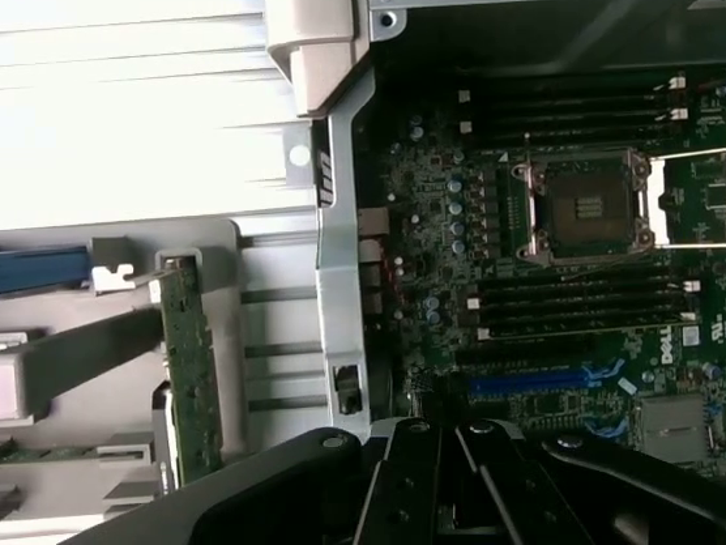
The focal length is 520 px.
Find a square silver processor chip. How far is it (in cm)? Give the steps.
Location: (670, 420)
Opposite edges: (641, 431), (704, 427)
Apparent span = √((704 − 641)² + (431 − 427)²) = 63 px
Real span ≈ 4.4 cm
Depth = focal length × real span / apparent span = 520 × 4.4 / 63 = 36.3 cm
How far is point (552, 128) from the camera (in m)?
0.351
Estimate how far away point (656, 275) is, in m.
0.354
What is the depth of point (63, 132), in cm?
36.6
